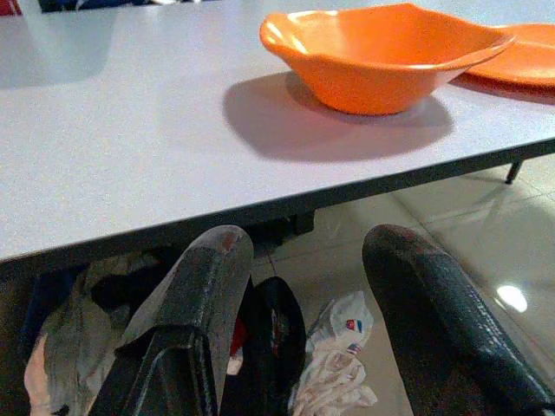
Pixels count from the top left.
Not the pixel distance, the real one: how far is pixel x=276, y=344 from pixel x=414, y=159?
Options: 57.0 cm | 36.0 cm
57.0 cm
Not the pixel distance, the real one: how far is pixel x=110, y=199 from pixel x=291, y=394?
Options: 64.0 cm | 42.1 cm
64.0 cm
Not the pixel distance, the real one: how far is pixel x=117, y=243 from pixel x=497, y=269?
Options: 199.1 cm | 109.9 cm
109.9 cm
